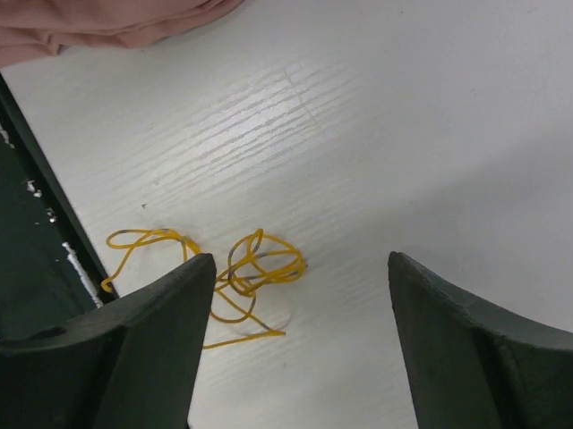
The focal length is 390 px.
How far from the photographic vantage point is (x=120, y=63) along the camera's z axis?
7.09 inches

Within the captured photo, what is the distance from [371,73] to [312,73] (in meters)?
0.025

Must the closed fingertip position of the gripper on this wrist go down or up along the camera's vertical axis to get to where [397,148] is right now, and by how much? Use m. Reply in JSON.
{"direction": "up", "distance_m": 0.046}

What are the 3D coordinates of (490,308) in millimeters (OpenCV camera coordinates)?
(48, 22, 88)

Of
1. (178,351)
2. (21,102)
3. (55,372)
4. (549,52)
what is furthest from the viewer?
(21,102)

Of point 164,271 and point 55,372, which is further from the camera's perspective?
point 164,271

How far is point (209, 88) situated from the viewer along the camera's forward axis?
175 mm

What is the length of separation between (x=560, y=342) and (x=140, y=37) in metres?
0.180

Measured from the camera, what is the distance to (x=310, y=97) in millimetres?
170

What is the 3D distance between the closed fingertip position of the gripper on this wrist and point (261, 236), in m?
0.034

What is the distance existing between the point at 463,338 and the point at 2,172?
212 mm

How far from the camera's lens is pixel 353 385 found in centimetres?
18.0

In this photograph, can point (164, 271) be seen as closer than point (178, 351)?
No

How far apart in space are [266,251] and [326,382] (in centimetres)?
6.8

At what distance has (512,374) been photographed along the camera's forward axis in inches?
2.37

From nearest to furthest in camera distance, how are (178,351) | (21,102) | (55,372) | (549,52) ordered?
(55,372), (178,351), (549,52), (21,102)

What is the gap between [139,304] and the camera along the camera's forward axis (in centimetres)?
9.5

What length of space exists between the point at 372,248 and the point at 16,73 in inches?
7.31

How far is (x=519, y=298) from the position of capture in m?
0.165

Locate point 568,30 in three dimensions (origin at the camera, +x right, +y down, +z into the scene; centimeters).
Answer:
(11.6, -7.5, 15.2)

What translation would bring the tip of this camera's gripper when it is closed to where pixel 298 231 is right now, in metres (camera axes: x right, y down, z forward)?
(0.001, -0.009, 0.027)

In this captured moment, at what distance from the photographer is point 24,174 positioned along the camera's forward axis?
0.190m

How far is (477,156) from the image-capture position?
162mm

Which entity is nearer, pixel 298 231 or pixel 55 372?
pixel 55 372

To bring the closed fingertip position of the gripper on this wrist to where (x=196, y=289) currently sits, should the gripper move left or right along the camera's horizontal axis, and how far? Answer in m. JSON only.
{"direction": "left", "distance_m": 0.034}

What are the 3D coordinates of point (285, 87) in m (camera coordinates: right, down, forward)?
(0.000, -0.056, 0.171)

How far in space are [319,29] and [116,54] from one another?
9.3 centimetres
